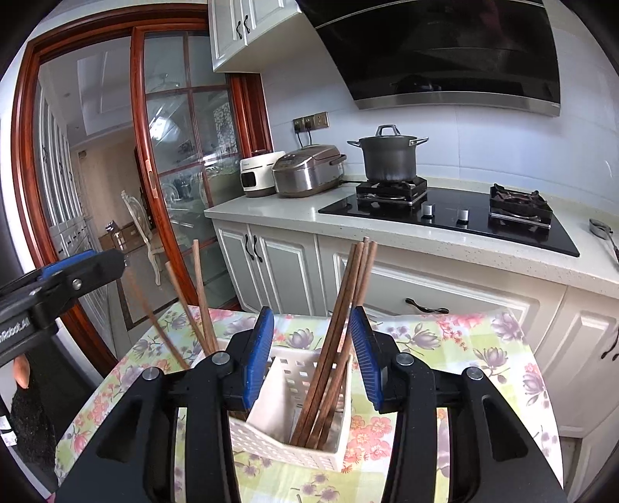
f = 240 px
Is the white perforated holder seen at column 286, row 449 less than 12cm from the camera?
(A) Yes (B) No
B
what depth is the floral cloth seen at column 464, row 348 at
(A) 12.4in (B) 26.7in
A
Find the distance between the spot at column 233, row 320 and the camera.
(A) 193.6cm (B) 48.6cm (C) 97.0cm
B
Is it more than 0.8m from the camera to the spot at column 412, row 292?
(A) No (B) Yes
A
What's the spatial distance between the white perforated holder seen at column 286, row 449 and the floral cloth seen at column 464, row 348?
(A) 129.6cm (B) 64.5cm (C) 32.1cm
C
